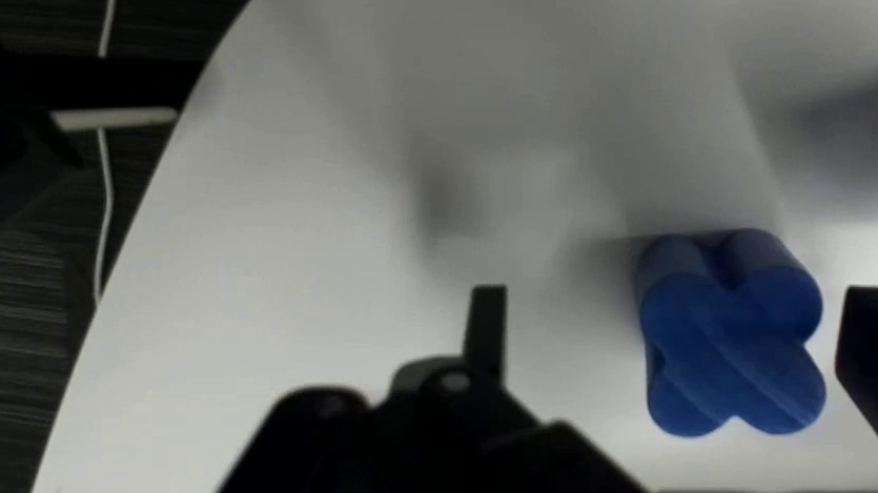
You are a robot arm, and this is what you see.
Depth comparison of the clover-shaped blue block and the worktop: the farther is the worktop.
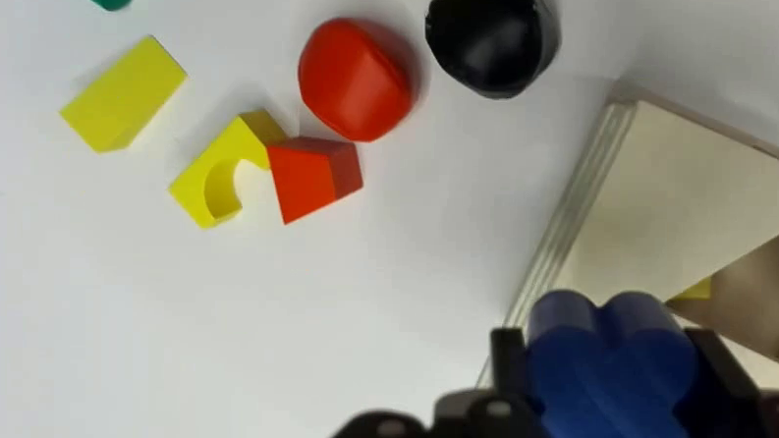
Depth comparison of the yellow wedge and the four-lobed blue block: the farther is the yellow wedge.
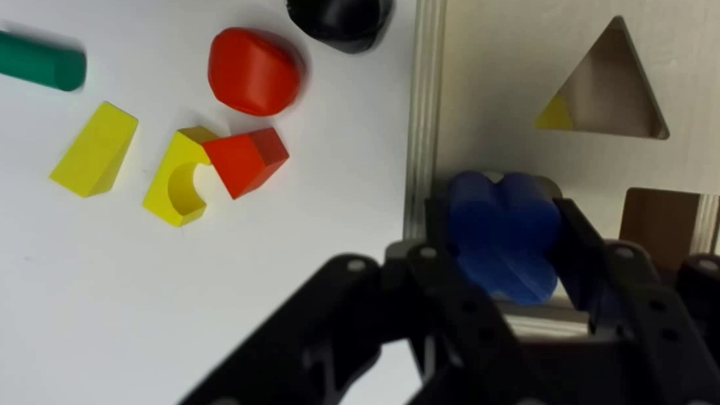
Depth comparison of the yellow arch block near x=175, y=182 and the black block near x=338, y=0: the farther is the yellow arch block.
